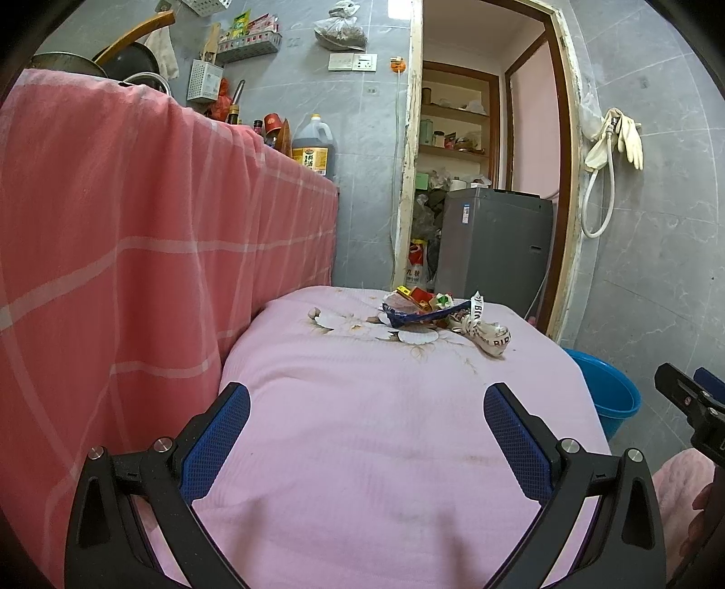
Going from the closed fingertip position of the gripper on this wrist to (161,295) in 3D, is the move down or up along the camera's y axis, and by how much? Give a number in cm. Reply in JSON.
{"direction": "up", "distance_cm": 4.2}

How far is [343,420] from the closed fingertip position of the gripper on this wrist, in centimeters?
9.9

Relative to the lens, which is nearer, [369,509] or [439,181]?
[369,509]

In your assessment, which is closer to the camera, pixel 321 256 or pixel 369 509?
pixel 369 509

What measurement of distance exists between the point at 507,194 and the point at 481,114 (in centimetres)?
119.5

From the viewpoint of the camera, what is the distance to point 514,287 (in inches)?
51.40

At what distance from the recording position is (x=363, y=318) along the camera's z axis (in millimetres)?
415

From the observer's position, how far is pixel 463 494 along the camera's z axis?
0.465ft

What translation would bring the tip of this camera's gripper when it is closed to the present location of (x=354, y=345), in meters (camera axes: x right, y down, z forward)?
(-0.011, 0.011, 0.186)

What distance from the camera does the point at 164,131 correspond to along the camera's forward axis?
0.127 m

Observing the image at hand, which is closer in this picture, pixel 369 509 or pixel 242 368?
pixel 369 509

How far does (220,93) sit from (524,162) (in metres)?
1.836

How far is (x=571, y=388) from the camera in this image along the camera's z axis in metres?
0.249

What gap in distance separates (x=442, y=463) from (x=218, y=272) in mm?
267

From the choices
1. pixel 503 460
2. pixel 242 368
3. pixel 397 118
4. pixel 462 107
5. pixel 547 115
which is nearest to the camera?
pixel 503 460

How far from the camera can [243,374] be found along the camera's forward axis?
0.823 feet

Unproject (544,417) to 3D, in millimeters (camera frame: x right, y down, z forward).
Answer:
(170, 105, 206)

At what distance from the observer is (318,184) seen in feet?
1.863

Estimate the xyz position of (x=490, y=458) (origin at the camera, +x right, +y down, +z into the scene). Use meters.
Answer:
(0.093, 0.113, 0.167)

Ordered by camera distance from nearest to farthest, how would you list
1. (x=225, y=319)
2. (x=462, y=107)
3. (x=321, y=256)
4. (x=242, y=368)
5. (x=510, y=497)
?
(x=510, y=497), (x=242, y=368), (x=225, y=319), (x=321, y=256), (x=462, y=107)

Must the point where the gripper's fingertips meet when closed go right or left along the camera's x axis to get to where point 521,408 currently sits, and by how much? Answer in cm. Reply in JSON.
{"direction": "right", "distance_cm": 5.8}

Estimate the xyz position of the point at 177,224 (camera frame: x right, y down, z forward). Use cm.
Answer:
(-13.7, -5.9, 16.4)

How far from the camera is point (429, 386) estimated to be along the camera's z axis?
25.3cm

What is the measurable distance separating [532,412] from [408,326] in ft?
0.656

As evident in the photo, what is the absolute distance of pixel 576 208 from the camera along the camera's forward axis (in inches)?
32.27

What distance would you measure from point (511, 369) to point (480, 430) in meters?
0.117

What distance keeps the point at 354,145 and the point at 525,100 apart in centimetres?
156.3
